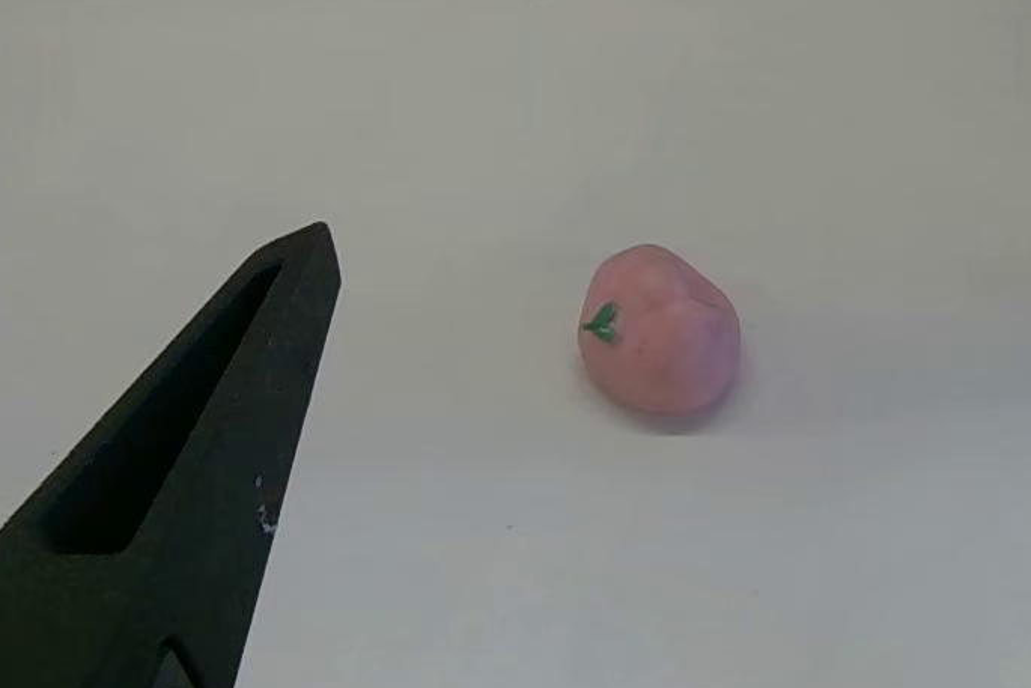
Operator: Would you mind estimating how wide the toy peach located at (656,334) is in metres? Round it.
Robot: Close to 0.05 metres.
